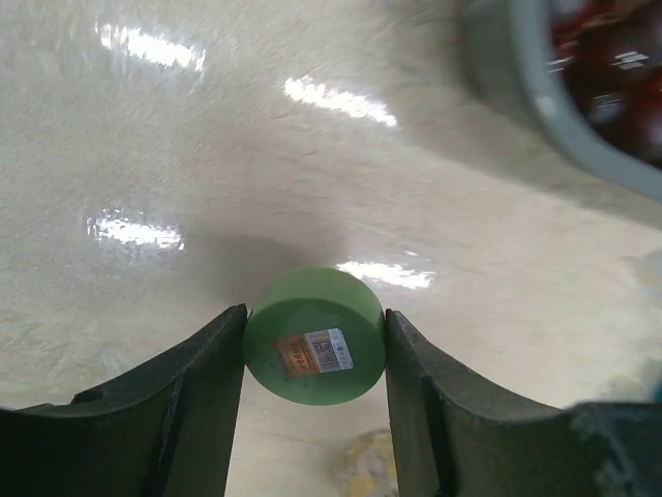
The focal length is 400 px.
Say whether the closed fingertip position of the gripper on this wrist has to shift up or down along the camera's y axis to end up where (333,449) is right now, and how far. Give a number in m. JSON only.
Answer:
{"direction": "down", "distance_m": 0.081}

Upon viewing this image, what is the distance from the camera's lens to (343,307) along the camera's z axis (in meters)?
0.126

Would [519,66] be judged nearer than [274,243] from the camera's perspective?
Yes

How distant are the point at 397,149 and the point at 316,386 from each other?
100mm

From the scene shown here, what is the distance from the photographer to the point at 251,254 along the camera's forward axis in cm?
17.0

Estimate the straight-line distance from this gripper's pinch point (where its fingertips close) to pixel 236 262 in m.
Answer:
0.045

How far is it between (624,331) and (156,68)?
27.4 cm

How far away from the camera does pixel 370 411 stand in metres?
0.211

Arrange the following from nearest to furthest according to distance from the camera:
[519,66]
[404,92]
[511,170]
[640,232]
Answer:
1. [519,66]
2. [404,92]
3. [511,170]
4. [640,232]

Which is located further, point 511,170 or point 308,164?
point 511,170

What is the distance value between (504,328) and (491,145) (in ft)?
0.318

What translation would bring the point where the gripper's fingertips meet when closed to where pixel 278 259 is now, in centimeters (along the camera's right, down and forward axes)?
(-1.7, -2.1, 2.5)

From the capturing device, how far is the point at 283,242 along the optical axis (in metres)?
0.172

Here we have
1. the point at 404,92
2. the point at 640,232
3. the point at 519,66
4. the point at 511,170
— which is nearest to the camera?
the point at 519,66

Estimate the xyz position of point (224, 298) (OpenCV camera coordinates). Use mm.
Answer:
(-49, 20, 174)

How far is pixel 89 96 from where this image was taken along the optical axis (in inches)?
5.48

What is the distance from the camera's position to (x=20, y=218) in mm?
146

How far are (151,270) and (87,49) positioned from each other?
0.268ft

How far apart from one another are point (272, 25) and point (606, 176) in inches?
4.85

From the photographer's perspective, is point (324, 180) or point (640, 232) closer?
point (324, 180)

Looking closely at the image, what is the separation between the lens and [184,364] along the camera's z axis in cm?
9.0

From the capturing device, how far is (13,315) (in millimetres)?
156

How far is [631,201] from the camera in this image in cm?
20.5

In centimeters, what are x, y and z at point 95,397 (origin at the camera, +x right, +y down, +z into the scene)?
(-4.3, 2.6, 7.1)

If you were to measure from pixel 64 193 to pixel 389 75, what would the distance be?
0.131 meters

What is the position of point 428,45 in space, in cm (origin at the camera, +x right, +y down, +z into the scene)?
(3.6, -8.2, 15.9)

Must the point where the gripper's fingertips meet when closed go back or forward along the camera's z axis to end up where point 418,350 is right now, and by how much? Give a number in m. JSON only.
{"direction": "back", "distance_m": 0.046}
